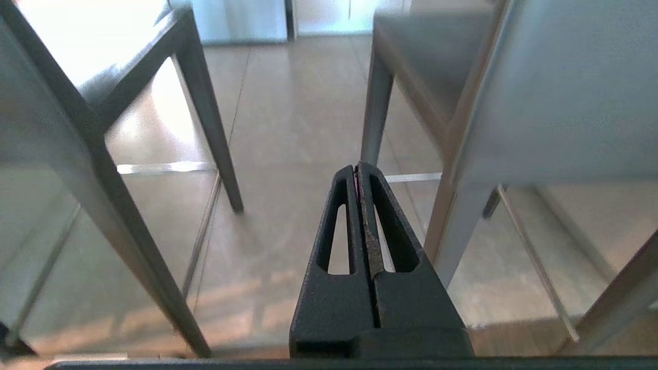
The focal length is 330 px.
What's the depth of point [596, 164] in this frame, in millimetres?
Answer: About 314 mm
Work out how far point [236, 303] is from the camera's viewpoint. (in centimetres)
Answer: About 77.4 cm
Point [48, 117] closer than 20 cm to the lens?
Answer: No
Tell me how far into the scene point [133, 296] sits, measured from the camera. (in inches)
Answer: About 30.8 in
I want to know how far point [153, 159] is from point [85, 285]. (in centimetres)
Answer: About 48.9 cm
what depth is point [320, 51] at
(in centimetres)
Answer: About 181.4 cm
